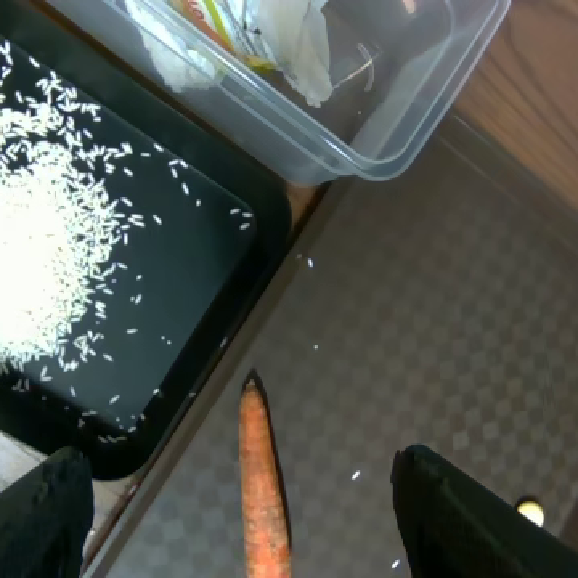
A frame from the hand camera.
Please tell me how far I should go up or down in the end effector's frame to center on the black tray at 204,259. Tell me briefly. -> Go 5.2 cm down.
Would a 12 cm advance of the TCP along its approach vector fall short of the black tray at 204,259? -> Yes.
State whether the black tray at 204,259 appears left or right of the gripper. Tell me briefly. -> From what I can see, left.
